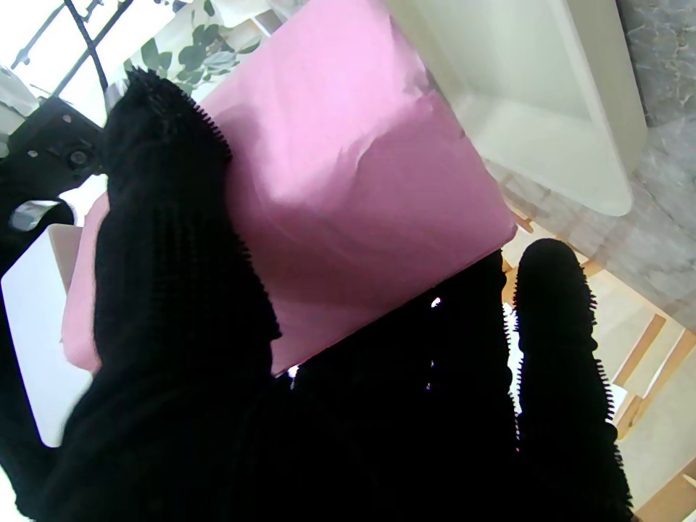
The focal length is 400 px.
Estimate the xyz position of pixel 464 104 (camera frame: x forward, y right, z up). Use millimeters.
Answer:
(352, 106, 141)

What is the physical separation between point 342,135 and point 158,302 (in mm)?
44

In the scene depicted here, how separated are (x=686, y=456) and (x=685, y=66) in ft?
1.11

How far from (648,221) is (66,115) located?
1.281 ft

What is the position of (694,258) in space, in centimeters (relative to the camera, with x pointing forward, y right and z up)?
(26.7, 25.4, 0.2)

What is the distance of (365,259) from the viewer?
9.1 centimetres

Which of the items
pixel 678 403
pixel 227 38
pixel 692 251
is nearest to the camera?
pixel 692 251

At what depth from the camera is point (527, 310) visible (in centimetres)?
10.9

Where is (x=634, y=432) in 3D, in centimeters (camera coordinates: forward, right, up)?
(34.2, 26.7, -16.0)

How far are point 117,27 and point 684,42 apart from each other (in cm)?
126.1

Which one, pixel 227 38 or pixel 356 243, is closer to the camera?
pixel 356 243

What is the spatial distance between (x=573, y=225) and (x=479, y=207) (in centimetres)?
39.4

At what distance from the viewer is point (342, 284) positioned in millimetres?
95

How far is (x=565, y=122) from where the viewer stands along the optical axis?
0.850ft

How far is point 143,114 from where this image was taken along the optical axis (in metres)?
0.08

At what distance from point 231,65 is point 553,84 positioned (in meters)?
0.93

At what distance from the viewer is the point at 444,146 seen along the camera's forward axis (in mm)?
77

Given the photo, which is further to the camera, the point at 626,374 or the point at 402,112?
the point at 626,374

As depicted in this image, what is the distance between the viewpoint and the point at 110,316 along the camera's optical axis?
66 millimetres

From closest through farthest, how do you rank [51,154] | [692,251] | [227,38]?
[51,154], [692,251], [227,38]

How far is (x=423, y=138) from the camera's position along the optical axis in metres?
0.07

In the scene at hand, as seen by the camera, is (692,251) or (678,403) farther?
(678,403)

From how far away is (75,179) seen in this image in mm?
251
